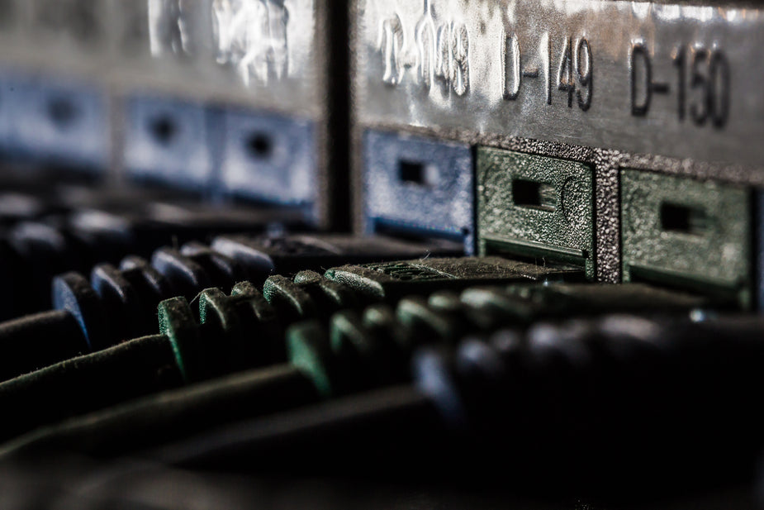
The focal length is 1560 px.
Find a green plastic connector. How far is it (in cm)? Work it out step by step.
Pixel: (688, 234)
Edges: (622, 194), (751, 274)
Apparent span = √((751 − 622)² + (274 − 194)²) = 152 px
Actual span ≈ 1.5 cm
Distance from the camera = focal length × actual span ÷ apparent span = 1560 × 1.5 ÷ 152 = 15.4 cm
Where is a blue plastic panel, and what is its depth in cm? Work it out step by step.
Pixel: (419, 187)
Edges: (363, 152), (473, 221)
Apparent span = √((473 − 363)² + (221 − 152)²) = 130 px
Actual span ≈ 1.7 cm
Distance from the camera = focal length × actual span ÷ apparent span = 1560 × 1.7 ÷ 130 = 20.4 cm
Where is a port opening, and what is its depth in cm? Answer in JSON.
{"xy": [683, 219], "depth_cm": 15.9}
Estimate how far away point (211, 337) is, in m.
0.156
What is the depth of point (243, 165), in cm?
26.2
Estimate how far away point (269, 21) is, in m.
0.236
